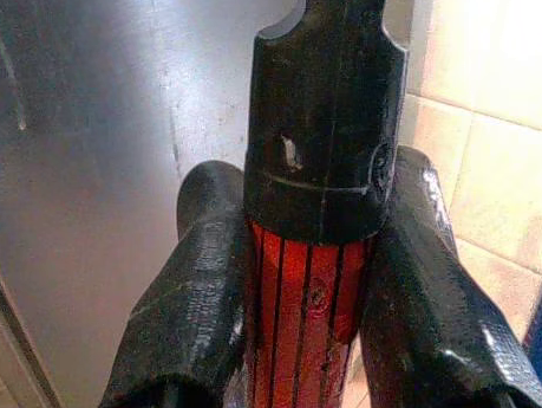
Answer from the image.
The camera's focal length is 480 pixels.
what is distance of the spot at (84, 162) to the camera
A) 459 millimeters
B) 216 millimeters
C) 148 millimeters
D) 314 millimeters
D
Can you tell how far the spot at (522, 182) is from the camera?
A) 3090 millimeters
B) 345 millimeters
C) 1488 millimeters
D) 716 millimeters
D
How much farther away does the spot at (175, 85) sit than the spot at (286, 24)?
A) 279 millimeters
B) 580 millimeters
A
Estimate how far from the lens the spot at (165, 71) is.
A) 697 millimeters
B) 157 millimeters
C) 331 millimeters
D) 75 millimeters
C
